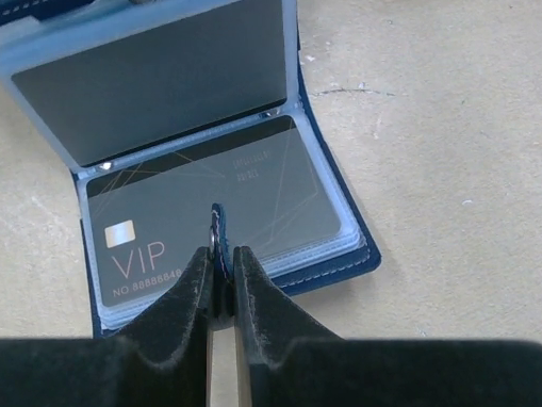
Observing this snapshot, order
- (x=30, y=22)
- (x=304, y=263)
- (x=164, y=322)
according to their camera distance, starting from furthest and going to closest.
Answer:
(x=304, y=263), (x=30, y=22), (x=164, y=322)

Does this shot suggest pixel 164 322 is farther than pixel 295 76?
No

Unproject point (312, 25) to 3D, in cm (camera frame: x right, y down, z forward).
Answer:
(1.7, -7.7, 20.4)

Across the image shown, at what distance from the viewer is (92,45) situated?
0.132 m

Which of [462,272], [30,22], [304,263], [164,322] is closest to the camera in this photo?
[164,322]

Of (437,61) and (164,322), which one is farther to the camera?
(437,61)

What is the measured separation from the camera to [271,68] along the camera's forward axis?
16.7 cm

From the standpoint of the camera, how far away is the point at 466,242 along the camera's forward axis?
190mm

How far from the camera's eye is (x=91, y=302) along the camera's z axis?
0.176 m

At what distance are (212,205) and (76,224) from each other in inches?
2.40

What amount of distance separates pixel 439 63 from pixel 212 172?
108 mm

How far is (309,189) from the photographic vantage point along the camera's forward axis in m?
0.174

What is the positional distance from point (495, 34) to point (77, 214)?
0.193 meters

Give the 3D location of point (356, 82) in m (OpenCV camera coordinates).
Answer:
(0.035, -0.051, 0.200)

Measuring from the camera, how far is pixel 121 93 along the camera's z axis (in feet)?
0.497

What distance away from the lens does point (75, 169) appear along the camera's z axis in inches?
6.95

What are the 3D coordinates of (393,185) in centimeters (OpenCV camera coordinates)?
(4.9, -0.7, 19.3)

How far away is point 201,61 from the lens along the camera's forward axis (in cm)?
15.2

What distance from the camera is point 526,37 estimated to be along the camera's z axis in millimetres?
206

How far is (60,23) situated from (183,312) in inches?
3.72

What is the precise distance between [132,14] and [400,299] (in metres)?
0.140

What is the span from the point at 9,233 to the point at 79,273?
35 millimetres

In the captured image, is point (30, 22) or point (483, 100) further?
point (483, 100)
